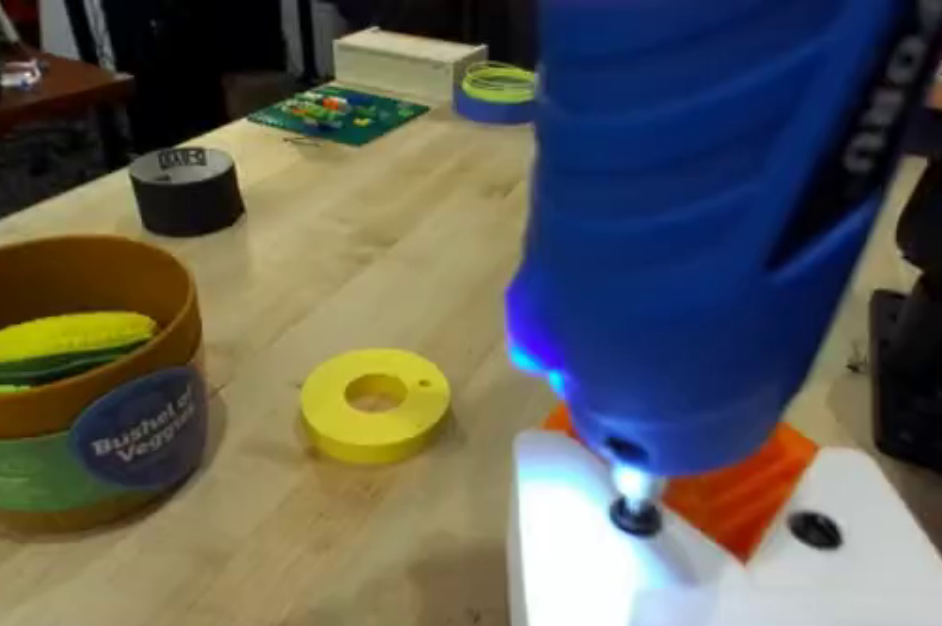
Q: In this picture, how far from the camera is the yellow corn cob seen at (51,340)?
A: 34.4 cm
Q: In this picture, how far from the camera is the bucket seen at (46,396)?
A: 27.8 cm
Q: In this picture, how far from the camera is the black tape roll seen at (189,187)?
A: 56.3 cm
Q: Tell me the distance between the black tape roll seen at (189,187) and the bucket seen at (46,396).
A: 32.9 cm
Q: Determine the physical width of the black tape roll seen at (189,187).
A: 8.5 cm
